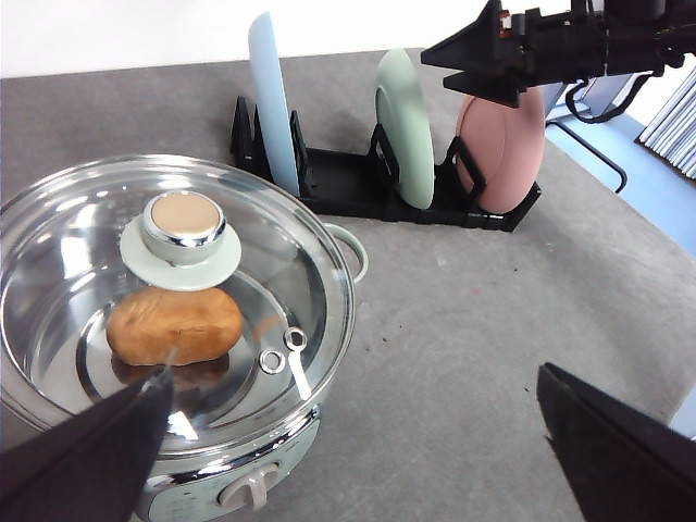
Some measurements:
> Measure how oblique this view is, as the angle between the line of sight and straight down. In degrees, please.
46 deg
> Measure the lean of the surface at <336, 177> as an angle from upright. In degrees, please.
89 deg
